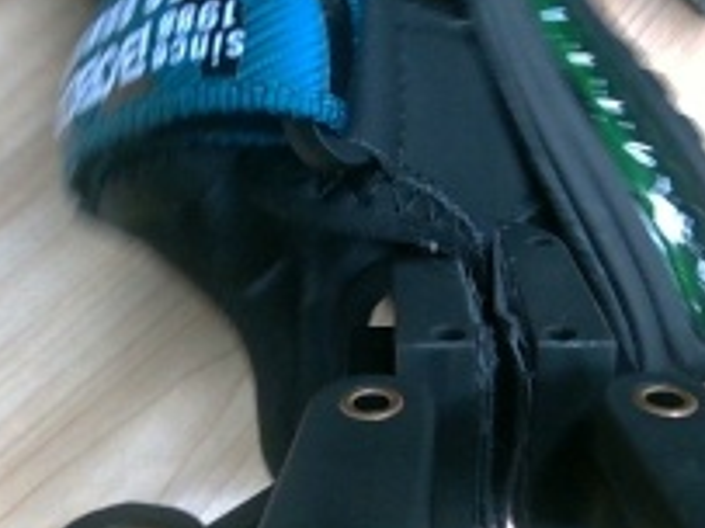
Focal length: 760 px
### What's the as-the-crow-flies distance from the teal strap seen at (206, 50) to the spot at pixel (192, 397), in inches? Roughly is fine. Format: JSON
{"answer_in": 3}

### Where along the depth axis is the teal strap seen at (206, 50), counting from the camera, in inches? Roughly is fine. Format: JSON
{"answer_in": 5}

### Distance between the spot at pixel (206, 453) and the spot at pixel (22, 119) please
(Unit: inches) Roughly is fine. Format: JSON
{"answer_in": 3}

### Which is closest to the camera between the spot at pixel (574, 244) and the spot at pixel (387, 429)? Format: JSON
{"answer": "spot at pixel (387, 429)"}

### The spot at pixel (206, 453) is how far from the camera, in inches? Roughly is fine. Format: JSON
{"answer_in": 6}

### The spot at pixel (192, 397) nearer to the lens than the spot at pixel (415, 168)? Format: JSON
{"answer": false}

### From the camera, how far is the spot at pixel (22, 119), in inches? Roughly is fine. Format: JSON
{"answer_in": 6}

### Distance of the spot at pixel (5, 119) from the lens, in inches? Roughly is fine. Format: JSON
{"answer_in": 6}

